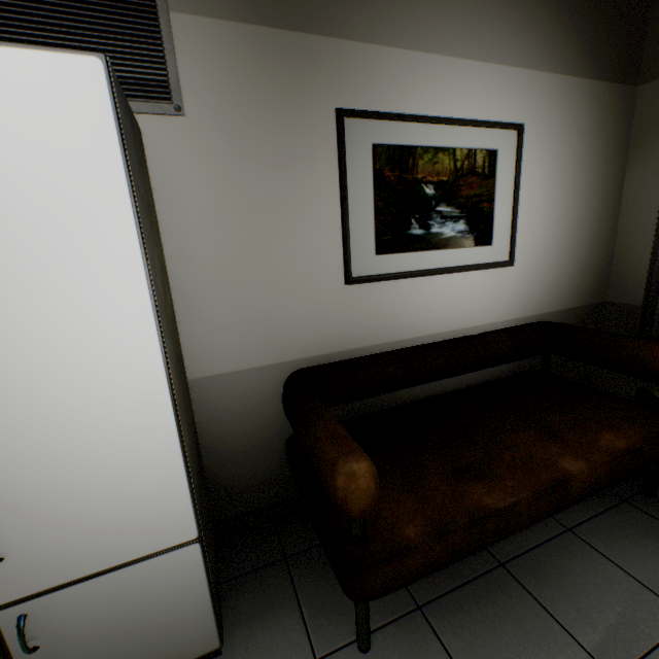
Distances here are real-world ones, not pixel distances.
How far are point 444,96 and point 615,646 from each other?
2711 millimetres

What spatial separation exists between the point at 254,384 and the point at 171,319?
0.66m

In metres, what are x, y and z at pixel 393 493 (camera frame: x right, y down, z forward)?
(0.28, 0.72, 1.45)

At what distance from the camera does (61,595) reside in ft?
3.44

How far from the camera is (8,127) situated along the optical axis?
30.8 inches

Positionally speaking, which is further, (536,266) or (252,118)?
(536,266)

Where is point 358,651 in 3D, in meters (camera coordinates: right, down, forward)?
(0.12, 1.33, 1.36)

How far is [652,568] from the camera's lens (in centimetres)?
161

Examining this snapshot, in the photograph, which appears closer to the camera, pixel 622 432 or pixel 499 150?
pixel 622 432

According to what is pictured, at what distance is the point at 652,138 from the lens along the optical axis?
240 cm

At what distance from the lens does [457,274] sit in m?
2.19

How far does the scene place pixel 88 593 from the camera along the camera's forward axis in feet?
3.53

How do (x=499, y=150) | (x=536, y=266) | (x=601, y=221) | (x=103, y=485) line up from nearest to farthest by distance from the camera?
(x=103, y=485) → (x=499, y=150) → (x=536, y=266) → (x=601, y=221)

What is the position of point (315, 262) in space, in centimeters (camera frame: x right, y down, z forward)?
(-8, -37, 182)

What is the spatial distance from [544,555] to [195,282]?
226 cm

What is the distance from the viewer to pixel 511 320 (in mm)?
2463

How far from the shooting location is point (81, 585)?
1.06 meters

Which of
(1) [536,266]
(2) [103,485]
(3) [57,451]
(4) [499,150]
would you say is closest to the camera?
(3) [57,451]

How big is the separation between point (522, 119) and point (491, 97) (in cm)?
29

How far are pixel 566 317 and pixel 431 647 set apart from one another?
2457 mm

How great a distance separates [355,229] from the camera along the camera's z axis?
1.85 metres

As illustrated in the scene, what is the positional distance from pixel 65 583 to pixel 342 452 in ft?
3.17

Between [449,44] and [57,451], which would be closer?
[57,451]
